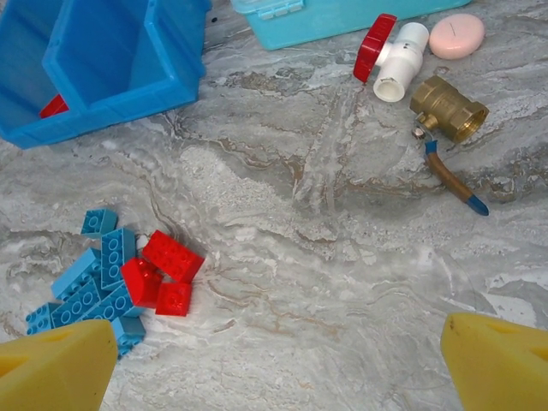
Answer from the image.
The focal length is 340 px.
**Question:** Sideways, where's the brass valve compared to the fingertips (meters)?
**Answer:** right 0.15

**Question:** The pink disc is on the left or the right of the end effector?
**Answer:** right

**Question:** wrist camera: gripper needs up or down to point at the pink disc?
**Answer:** up

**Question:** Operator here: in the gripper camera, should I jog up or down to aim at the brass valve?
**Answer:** up

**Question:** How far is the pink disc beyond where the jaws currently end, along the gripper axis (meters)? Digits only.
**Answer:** 0.29

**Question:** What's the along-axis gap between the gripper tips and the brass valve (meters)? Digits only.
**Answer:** 0.22

